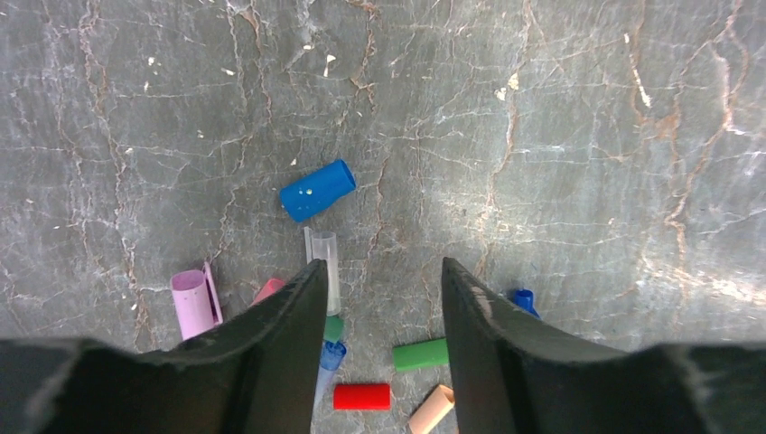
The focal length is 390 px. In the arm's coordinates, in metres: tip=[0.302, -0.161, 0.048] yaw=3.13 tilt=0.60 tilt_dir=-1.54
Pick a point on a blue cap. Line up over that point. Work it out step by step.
Blue cap: at (312, 193)
Spot straight below the gripper: (387, 234)
Error right in the picture ≈ -0.032 m
Error up in the picture ≈ 0.023 m
Picture right, in the arm's axes = (cos(yaw), sin(yaw)) = (cos(3.13), sin(3.13)) = (-1.000, 0.012)
Picture up, in the arm's axes = (-sin(yaw), cos(yaw)) = (-0.012, -1.000)
Move = error right × picture right + error up × picture up = -0.032 × (-1.000, 0.012) + 0.023 × (-0.012, -1.000) = (0.032, -0.023) m
New position = tip + move = (0.302, -0.161) + (0.032, -0.023) = (0.334, -0.184) m
Length of the move = √(0.032² + (-0.023)²) = 0.039 m
Lined up before the move (within 0.02 m)? 0.039 ≥ 0.02, so no
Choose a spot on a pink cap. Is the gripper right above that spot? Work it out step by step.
Pink cap: at (195, 297)
Spot straight below the gripper: (387, 234)
Error right in the picture ≈ -0.086 m
Error up in the picture ≈ -0.022 m
Picture right, in the arm's axes = (cos(yaw), sin(yaw)) = (cos(3.13), sin(3.13)) = (-1.000, 0.012)
Picture up, in the arm's axes = (-sin(yaw), cos(yaw)) = (-0.012, -1.000)
Move = error right × picture right + error up × picture up = -0.086 × (-1.000, 0.012) + (-0.022) × (-0.012, -1.000) = (0.086, 0.021) m
New position = tip + move = (0.302, -0.161) + (0.086, 0.021) = (0.388, -0.140) m
Length of the move = √(0.086² + 0.021²) = 0.089 m
Lined up (within 0.02 m)? 0.089 ≥ 0.02, so no
